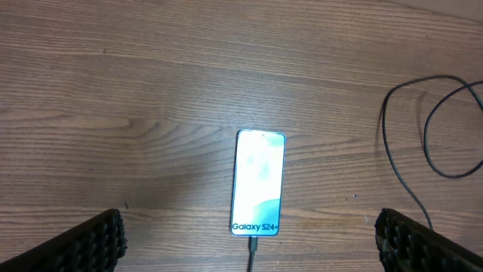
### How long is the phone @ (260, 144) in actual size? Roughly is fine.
I make the phone @ (260, 144) about 16 cm.

